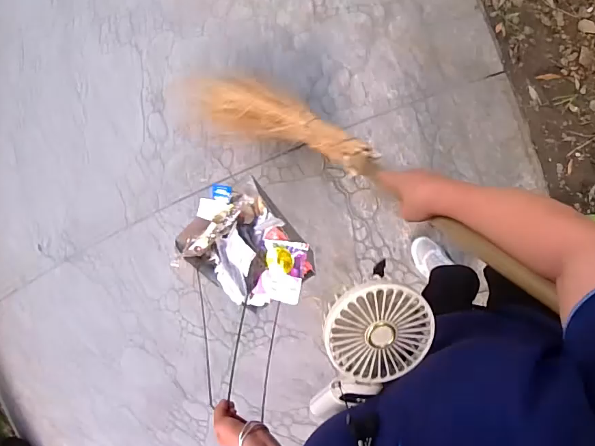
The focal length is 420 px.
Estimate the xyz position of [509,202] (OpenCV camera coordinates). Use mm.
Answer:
(221, -20, 403)

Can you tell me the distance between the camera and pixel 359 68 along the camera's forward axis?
1287 millimetres

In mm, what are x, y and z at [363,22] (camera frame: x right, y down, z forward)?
(183, -653, 1258)

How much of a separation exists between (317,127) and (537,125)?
0.760 m

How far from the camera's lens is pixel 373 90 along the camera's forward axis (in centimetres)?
128.8

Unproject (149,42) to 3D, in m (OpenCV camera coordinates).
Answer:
(-0.653, -0.697, 1.548)

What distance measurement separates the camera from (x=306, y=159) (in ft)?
4.571

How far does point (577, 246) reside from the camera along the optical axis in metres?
0.318

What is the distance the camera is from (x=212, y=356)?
5.196 feet

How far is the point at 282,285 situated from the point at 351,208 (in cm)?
42.8

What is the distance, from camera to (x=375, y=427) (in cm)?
28.4

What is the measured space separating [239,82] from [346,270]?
0.681 metres

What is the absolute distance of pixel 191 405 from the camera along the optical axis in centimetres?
162.2

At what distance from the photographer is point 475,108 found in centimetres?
117.7

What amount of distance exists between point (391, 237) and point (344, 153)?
60.3 centimetres

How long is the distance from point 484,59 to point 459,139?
27.3 cm

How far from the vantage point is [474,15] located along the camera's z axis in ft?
3.732

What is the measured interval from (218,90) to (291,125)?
41.6 centimetres
